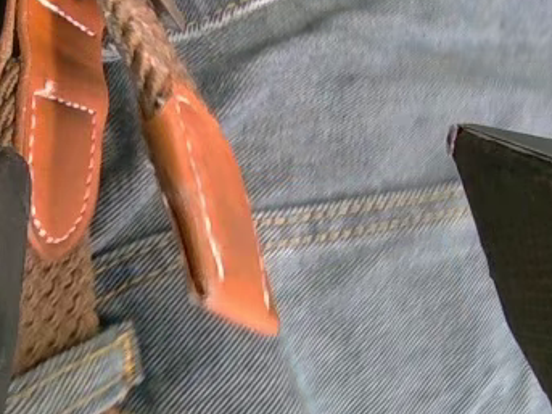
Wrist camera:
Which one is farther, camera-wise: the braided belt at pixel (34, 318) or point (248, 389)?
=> point (248, 389)
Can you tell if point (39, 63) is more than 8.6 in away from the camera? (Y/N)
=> N
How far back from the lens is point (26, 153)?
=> 4.2 in
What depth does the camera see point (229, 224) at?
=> 3.9 in
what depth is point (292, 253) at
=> 7.1 in
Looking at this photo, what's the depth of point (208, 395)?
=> 6.1 in
